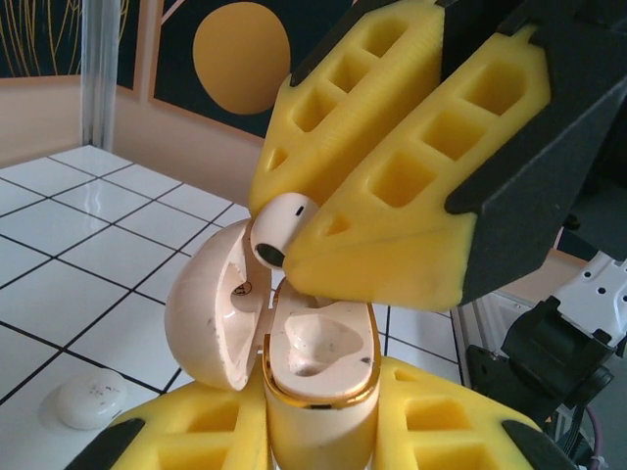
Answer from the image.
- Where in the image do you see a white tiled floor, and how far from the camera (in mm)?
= x=59, y=294, 398 millimeters
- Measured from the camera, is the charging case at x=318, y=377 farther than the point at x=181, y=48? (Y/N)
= N
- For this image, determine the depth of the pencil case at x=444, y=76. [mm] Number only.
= Not visible
